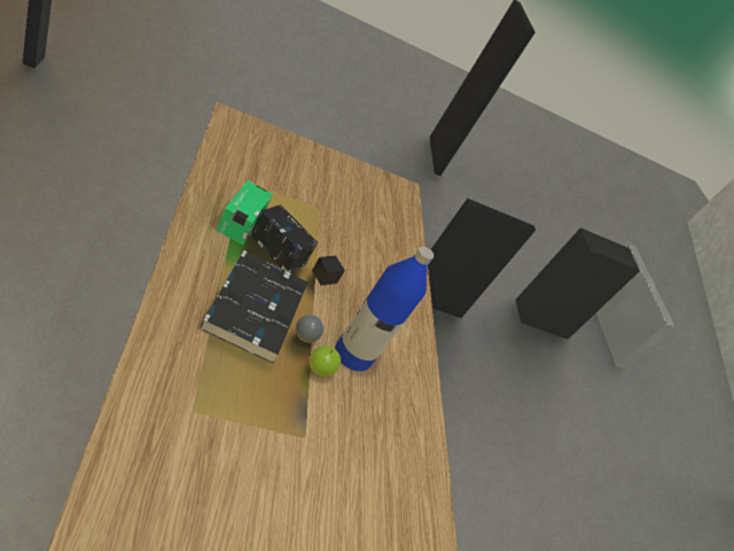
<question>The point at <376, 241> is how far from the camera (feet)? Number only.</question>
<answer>5.3</answer>
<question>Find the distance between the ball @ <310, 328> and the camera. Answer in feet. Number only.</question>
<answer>4.0</answer>
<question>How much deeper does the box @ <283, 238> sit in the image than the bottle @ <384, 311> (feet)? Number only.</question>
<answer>0.6</answer>
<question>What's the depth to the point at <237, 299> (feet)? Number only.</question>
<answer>4.0</answer>
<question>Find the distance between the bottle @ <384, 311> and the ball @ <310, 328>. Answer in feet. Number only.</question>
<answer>0.5</answer>
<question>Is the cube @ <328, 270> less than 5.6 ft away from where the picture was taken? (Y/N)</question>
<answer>Y</answer>
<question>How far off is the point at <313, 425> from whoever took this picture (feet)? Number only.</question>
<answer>3.7</answer>
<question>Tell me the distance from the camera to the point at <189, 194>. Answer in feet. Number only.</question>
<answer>4.6</answer>
